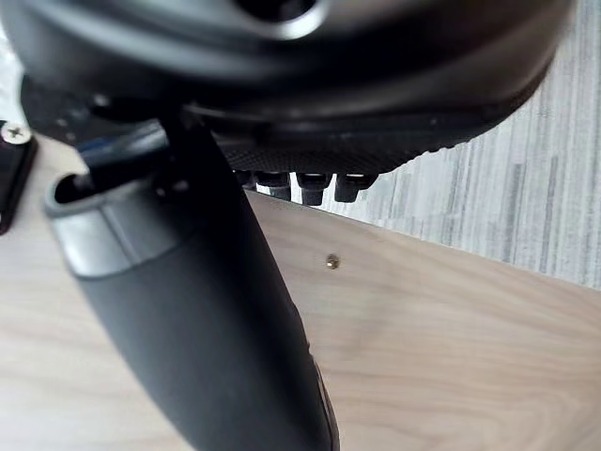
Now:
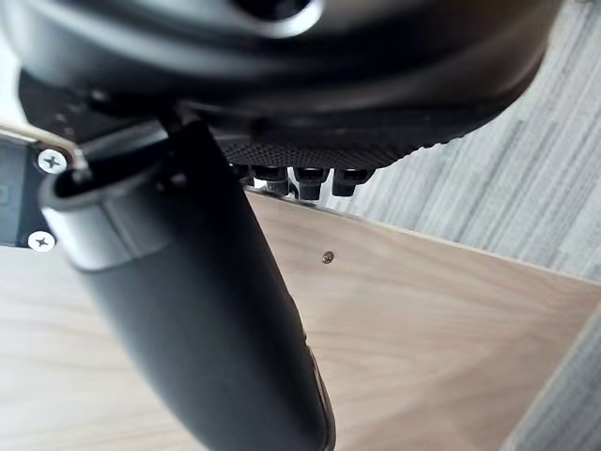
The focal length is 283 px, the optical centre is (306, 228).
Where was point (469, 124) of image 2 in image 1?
on the gripper
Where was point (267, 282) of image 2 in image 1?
on the gripper
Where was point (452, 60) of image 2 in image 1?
on the gripper
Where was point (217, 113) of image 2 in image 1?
on the gripper
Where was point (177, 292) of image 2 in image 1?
on the gripper
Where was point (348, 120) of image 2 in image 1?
on the gripper
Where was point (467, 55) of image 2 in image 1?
on the gripper
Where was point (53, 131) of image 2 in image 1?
on the gripper
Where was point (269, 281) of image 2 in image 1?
on the gripper
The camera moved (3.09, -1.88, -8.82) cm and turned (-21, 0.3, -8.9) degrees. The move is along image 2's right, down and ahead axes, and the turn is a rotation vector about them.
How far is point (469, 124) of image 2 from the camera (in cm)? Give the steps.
In image 1: it moves with the camera, so can't triangulate
Depth by eye ≈ 6.5 cm
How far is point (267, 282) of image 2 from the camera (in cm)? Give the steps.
In image 1: it moves with the camera, so can't triangulate
Depth by eye ≈ 5.9 cm
